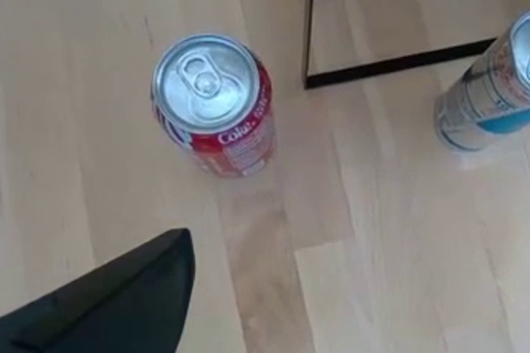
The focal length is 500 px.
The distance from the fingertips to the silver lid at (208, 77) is 18 cm.
